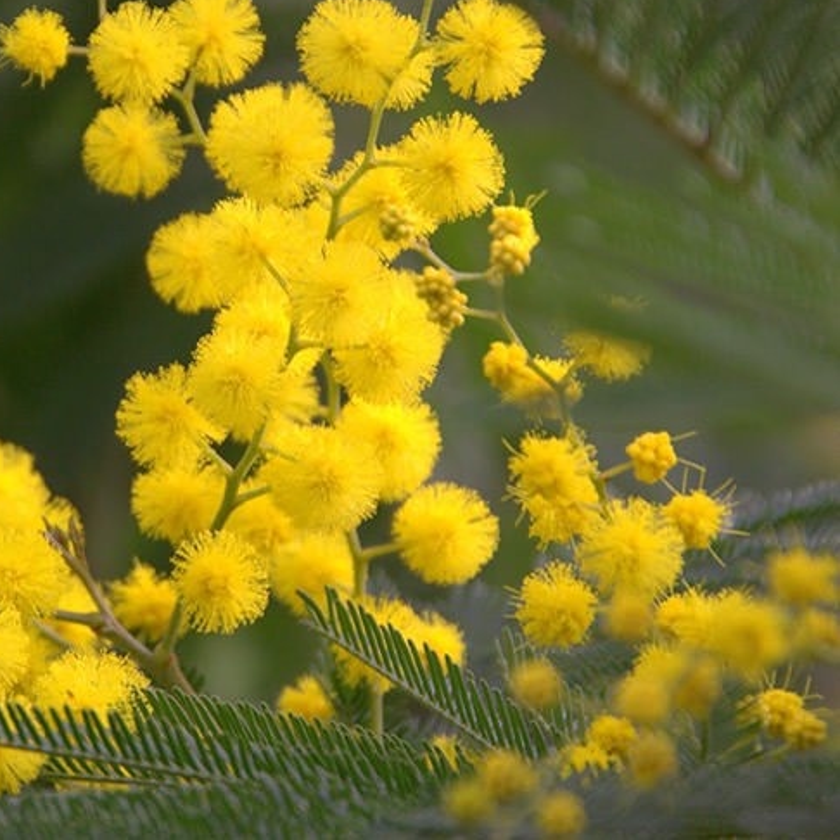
i need the depth for the green foliage seen at (432, 678)
Use inches. Digits only.
9.0
Is the surface at (681, 685) nearer to the point the photo was taken from than the surface at (140, 57)?
yes
Work out how far the surface at (190, 505) is from the camera's viewpoint. Use inches. Digits only.
10.0
Can you tell how far the surface at (303, 450) is from the camera? Use inches. Digits only.
9.5
Estimate the true distance between the green foliage seen at (432, 678) and the surface at (303, 450). Use inches. Digits only.
1.0
